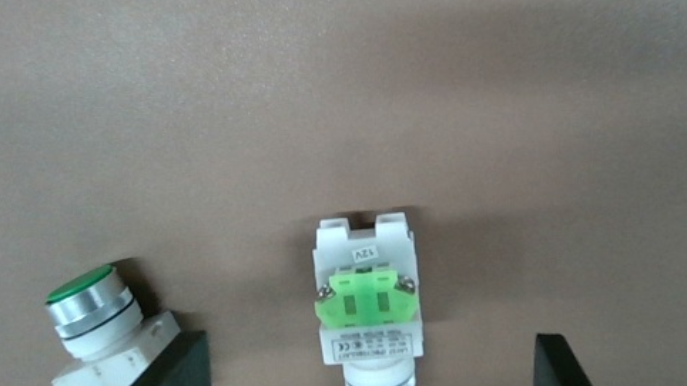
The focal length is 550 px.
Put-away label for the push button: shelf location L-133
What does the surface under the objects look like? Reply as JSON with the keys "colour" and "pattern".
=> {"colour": "brown", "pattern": "plain"}
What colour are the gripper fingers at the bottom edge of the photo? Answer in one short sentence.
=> The gripper fingers are black.
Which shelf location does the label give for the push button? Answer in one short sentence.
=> The label gives shelf location L-133.
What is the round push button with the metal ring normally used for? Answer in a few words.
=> Switching equipment on or off
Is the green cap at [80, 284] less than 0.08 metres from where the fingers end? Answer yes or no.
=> No
